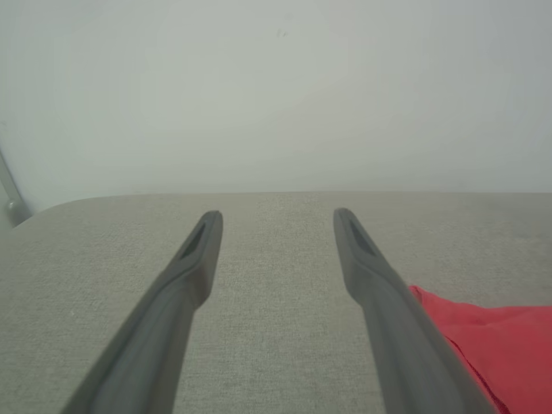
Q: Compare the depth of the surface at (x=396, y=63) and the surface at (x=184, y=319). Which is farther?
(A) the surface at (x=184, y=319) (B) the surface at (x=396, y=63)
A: B
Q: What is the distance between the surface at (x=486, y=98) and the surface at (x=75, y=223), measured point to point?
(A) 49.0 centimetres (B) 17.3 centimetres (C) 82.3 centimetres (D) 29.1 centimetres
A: C
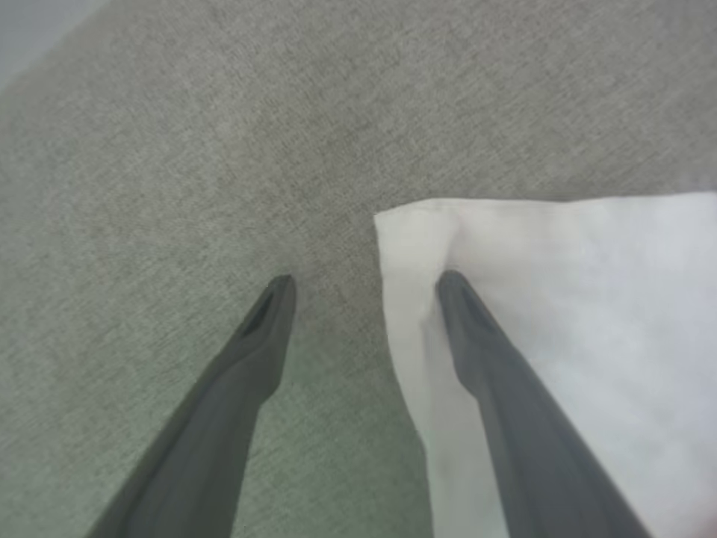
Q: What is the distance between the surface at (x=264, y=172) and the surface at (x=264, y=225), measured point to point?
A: 1.6 centimetres
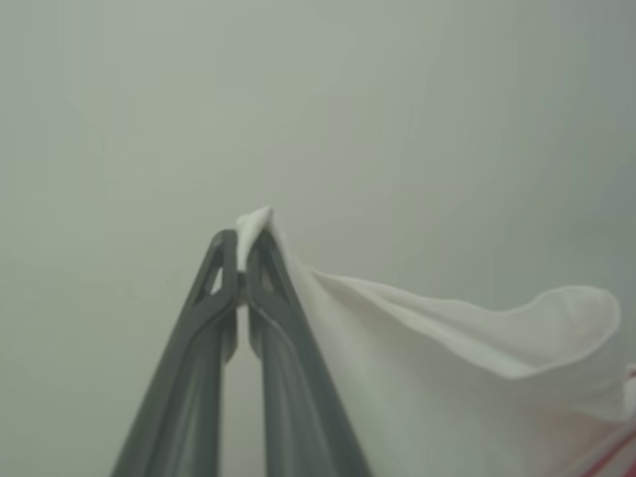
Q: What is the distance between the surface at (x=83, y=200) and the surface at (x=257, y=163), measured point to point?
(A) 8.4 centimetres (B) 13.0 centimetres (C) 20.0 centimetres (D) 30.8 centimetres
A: C
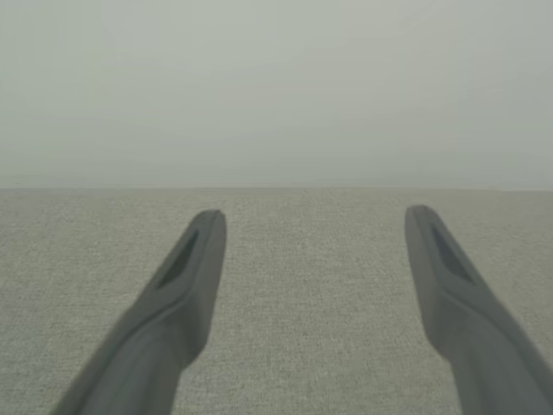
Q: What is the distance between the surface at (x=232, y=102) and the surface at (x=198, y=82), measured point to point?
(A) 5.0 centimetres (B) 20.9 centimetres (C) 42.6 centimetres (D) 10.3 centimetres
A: A
